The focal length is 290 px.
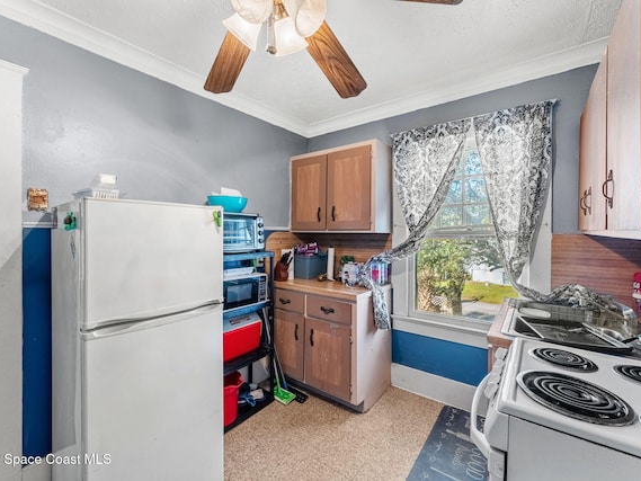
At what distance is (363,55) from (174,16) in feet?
3.76

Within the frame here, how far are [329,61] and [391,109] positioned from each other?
1460mm

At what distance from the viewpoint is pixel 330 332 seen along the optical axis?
2331 millimetres

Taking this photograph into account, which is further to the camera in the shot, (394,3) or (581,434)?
(394,3)

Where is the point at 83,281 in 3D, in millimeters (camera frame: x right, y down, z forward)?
(-1011, 172, 1233)

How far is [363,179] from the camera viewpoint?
2.50 m

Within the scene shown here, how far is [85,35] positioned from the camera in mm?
1687

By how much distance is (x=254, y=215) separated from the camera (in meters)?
2.28

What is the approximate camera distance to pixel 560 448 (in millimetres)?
783

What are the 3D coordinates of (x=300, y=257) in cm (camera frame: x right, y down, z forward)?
(-20, 17, 288)

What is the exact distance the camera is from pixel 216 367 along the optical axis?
1.68 metres

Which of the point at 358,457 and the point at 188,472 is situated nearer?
the point at 188,472

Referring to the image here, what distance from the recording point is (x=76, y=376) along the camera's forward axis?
4.16 feet

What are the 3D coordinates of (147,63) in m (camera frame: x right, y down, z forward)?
(-1.17, -1.20, 1.95)

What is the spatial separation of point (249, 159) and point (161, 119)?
30.7 inches

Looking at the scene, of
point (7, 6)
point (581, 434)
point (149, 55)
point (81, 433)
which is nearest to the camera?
point (581, 434)

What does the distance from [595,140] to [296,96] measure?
2.05 meters

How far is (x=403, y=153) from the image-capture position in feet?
8.22

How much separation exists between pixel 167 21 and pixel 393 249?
219cm

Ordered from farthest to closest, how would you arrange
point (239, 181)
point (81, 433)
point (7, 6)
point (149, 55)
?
point (239, 181) > point (149, 55) > point (7, 6) > point (81, 433)

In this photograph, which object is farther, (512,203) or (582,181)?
(512,203)

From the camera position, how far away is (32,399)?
1.56 m

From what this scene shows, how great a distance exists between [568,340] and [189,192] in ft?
8.04
